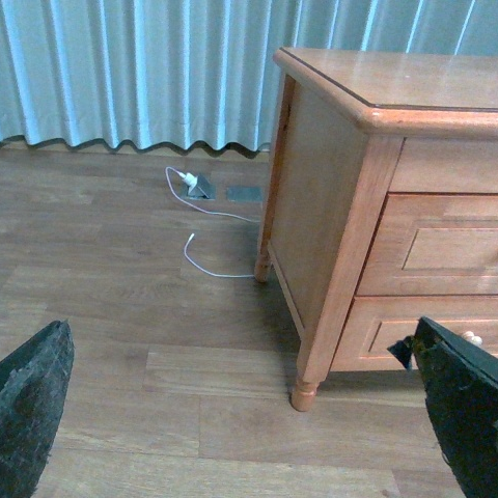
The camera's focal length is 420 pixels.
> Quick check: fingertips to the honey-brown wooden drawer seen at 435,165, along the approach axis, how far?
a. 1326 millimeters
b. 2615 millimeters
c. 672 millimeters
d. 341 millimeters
d. 341 millimeters
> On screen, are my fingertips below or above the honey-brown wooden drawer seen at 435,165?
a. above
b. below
b. below
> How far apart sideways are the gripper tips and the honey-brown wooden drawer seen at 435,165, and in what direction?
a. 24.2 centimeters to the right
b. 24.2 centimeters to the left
a. 24.2 centimeters to the right
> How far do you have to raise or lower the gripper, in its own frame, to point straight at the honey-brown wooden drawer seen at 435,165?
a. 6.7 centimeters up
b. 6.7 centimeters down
b. 6.7 centimeters down
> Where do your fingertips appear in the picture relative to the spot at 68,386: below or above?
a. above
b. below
a. above
